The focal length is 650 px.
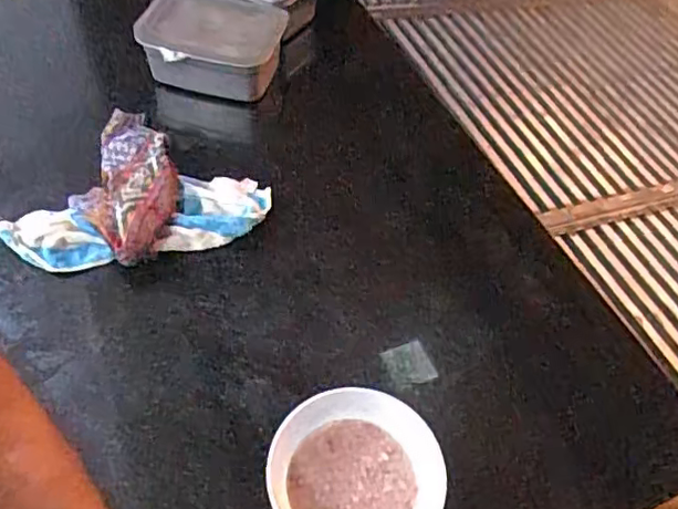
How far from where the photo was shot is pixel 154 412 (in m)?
0.728

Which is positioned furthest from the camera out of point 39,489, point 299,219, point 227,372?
point 299,219

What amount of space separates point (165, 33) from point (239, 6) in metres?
0.137

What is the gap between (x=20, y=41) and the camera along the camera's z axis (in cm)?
108.7

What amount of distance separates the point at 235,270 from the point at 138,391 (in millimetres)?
191

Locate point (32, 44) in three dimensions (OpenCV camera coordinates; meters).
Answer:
(-0.514, -0.352, 1.083)

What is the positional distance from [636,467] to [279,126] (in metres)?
0.677

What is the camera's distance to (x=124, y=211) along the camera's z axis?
79.7 centimetres

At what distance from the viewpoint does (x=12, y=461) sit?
332 millimetres

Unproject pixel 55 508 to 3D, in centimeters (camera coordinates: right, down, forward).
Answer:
(-14.0, 12.5, 31.8)

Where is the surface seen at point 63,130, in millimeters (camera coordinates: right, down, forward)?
(-458, -207, 1073)

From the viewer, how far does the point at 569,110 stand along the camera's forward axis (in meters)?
2.357

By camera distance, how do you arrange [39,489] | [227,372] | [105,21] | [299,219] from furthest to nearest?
[105,21] > [299,219] > [227,372] > [39,489]

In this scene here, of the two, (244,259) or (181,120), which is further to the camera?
(181,120)

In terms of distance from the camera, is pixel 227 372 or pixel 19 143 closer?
pixel 227 372

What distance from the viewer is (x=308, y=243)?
841mm

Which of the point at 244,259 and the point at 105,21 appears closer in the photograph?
the point at 244,259

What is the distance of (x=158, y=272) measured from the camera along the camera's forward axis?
81.3 cm

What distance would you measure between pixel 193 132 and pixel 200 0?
20.6cm

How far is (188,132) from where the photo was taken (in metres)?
1.073

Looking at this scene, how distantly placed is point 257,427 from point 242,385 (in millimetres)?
52

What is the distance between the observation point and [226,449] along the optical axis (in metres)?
0.733

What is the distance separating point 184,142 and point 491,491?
2.341 feet
